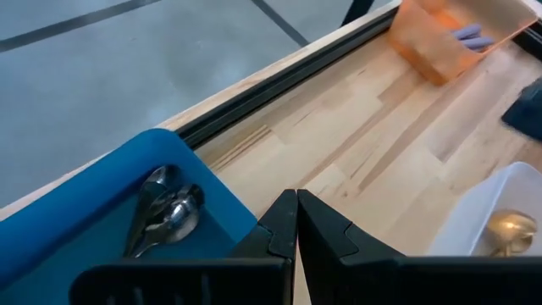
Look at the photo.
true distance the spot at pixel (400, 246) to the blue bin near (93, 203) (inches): 10.8
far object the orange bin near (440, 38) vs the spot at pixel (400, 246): orange bin near (440, 38)
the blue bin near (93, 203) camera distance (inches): 8.3
